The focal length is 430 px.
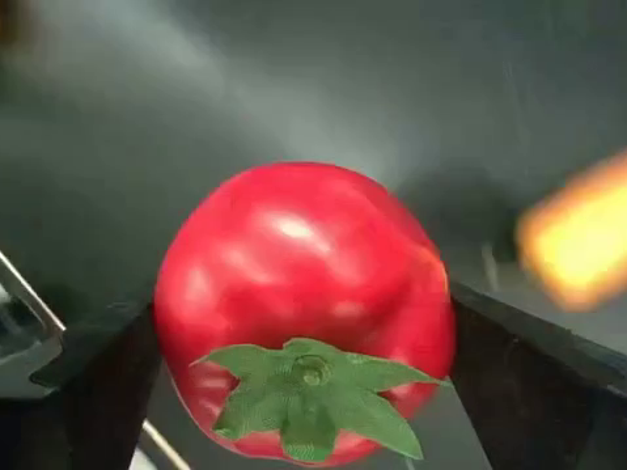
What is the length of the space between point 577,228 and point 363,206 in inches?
5.25

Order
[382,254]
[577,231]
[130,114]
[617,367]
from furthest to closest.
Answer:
[130,114] → [577,231] → [382,254] → [617,367]

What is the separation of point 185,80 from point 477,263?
0.23m

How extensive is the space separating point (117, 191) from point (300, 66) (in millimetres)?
181

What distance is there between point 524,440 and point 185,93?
29.0 cm

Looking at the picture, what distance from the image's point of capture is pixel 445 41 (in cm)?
22.8

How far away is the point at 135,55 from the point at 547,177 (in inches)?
11.48

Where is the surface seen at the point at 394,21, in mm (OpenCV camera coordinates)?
(44, -118, 238)

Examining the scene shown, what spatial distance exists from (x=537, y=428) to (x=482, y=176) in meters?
0.17

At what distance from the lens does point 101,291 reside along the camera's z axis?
346 mm

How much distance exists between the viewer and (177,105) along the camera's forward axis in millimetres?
302

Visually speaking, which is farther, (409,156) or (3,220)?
(3,220)

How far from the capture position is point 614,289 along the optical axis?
0.677ft

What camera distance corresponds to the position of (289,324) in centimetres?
8.7

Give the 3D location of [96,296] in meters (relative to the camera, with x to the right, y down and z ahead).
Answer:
(-0.187, 0.053, 0.350)

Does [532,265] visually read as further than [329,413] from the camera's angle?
Yes

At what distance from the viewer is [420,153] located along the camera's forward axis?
0.24m

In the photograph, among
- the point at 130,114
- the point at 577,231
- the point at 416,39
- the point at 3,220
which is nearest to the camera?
the point at 577,231

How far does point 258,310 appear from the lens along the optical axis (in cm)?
8.6

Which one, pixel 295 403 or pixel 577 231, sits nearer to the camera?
pixel 295 403

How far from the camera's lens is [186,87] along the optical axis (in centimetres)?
29.8

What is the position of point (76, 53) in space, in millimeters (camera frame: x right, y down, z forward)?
(-202, -156, 342)

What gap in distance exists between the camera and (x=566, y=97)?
209 millimetres
